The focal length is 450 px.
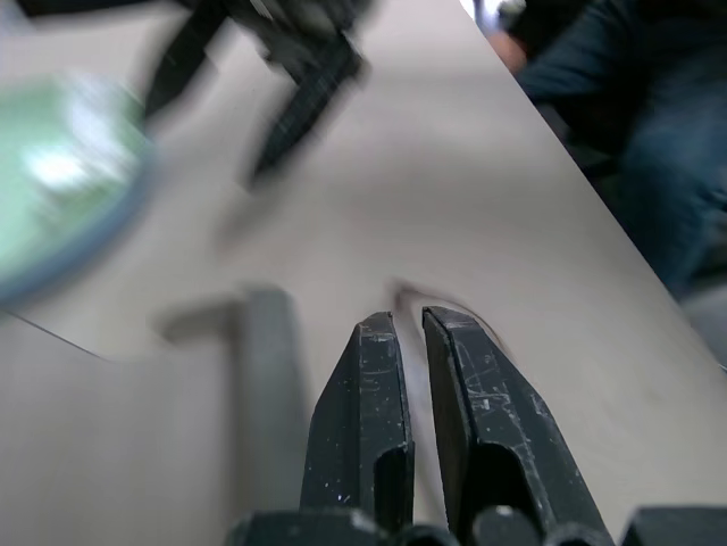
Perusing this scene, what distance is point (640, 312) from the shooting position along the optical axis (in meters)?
0.189

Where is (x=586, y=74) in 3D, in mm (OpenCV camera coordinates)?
(438, -397, 875)

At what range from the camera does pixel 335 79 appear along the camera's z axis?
194mm

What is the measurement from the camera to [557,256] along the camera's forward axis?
0.212 m

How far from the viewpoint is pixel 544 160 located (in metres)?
0.250

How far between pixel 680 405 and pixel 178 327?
20.7 centimetres

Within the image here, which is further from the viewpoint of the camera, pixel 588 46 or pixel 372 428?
pixel 588 46

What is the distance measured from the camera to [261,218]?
240mm

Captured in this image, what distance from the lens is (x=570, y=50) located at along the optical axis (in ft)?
2.882

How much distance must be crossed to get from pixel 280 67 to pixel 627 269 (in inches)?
7.84

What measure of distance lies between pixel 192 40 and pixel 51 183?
10.9cm

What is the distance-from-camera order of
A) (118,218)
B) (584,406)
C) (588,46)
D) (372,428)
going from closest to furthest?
1. (372,428)
2. (584,406)
3. (118,218)
4. (588,46)

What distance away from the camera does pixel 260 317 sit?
0.663 feet

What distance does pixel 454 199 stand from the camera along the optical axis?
0.239 meters

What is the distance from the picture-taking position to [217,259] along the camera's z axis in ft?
0.739

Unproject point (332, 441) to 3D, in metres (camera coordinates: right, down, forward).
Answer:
(-0.005, 0.024, 0.063)

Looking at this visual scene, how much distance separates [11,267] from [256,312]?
10.7 centimetres

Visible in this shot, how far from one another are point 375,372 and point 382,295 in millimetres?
131

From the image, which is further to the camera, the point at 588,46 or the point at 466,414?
the point at 588,46

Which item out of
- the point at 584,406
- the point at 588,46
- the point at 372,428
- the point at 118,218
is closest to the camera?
the point at 372,428

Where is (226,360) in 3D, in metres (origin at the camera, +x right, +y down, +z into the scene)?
(-0.059, 0.036, 0.190)

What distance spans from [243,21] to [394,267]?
147mm

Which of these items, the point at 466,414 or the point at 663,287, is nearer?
the point at 466,414
